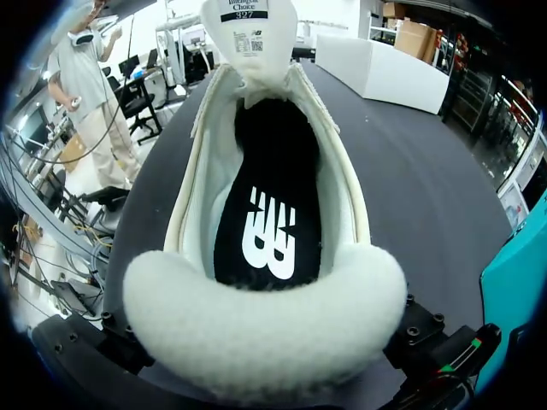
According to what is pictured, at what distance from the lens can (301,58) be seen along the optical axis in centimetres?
113.5

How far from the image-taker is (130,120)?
5.671 feet

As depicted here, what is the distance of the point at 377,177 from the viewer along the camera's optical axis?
17.7cm

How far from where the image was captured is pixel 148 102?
129.3 centimetres

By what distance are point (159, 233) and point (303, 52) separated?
158.6 centimetres

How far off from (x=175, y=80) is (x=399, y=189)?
2135mm

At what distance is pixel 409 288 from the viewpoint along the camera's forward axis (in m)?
0.106

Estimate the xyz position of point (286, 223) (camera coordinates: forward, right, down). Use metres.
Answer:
(0.105, 0.007, 0.013)

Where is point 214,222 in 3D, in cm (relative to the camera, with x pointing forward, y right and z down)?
(9.9, -3.4, 1.2)

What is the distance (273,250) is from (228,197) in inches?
1.79

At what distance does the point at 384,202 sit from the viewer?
6.17 inches

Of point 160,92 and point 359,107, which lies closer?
point 359,107

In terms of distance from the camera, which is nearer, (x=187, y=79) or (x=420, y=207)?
(x=420, y=207)

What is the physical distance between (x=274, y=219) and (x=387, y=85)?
420 millimetres

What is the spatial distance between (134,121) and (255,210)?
248.9 centimetres

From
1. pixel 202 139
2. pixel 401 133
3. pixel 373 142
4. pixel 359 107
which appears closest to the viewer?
pixel 202 139

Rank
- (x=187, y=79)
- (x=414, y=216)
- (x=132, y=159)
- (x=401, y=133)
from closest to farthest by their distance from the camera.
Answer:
(x=414, y=216)
(x=401, y=133)
(x=132, y=159)
(x=187, y=79)

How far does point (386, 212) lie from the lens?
15.0 centimetres

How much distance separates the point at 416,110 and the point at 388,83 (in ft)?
0.445

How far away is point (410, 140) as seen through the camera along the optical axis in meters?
0.230

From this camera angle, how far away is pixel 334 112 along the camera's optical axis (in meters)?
0.268

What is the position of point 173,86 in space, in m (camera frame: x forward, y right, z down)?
(1.372, -1.037, -1.174)

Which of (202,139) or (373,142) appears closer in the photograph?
(202,139)
